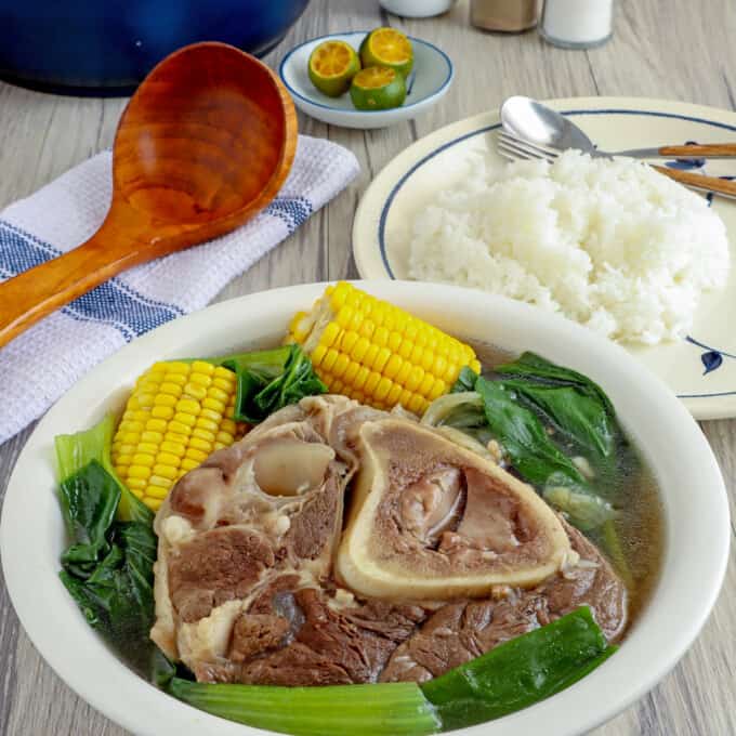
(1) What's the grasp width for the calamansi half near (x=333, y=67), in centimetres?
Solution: 2.6 centimetres
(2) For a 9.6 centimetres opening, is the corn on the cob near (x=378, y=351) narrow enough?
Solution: yes
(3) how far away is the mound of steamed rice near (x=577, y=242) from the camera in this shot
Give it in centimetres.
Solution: 73.1 centimetres
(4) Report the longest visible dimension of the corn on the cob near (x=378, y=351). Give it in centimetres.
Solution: 7.4 centimetres
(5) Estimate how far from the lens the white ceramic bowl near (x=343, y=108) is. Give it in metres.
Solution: 0.867 metres
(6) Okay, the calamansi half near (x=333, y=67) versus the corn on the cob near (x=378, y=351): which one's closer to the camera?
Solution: the corn on the cob
